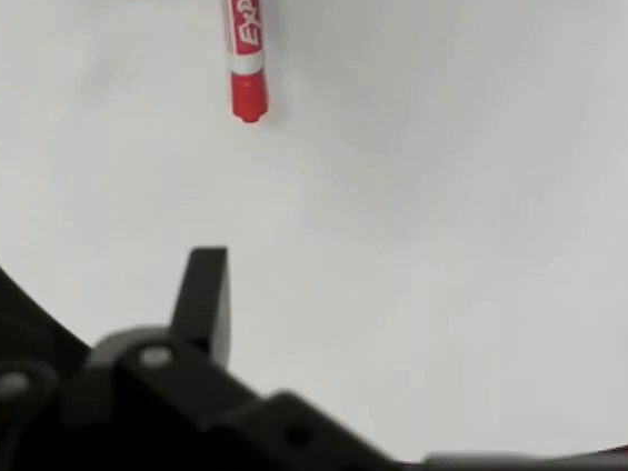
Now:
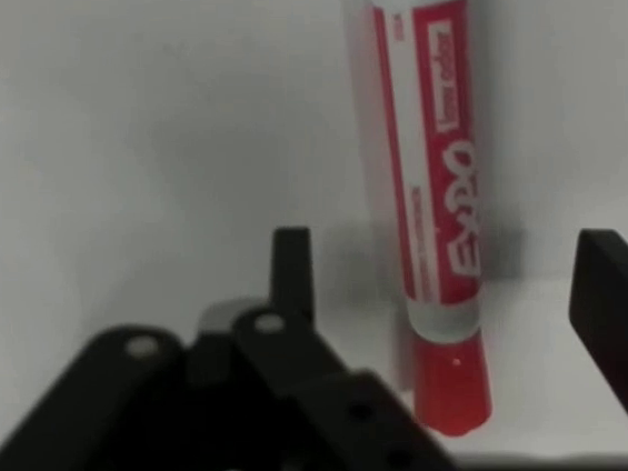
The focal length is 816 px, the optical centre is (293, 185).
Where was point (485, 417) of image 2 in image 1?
[264, 112]
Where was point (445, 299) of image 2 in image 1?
[239, 52]
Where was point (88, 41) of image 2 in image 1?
out of view
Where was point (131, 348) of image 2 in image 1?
on the gripper
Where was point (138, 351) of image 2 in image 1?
on the gripper
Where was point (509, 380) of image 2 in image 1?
[290, 109]
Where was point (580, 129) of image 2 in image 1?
out of view
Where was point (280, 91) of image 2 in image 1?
out of view
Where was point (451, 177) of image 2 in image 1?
out of view
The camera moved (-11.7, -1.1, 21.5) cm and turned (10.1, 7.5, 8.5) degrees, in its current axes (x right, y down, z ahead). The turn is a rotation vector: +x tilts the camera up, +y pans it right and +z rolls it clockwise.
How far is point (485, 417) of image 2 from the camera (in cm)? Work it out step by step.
In image 1: (264, 112)
Lens distortion: small
Corrected for the turn = (264, 112) rotated by (-10.1, -7.5, -8.5) degrees = (156, 269)
Shift in x = 156 - 485 = -329 px
Pixels from centre = 156 - 293 = -137 px
Depth = (focal length * move right - pixels from centre * move ahead) / shift = (816 * (-11.7) - (-137) * 21.5) / (-329) = (-9547.2 - (-2945.5)) / (-329) = -6601.7 / (-329) = 20.1 cm
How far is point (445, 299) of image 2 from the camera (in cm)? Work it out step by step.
In image 1: (239, 52)
Lens distortion: small
Corrected for the turn = (239, 52) rotated by (-10.1, -7.5, -8.5) degrees = (123, 213)
Shift in x = 123 - 445 = -322 px
Pixels from centre = 123 - 293 = -170 px
Depth = (focal length * move right - pixels from centre * move ahead) / shift = (816 * (-11.7) - (-170) * 21.5) / (-322) = (-9547.2 - (-3655)) / (-322) = -5892.2 / (-322) = 18.3 cm
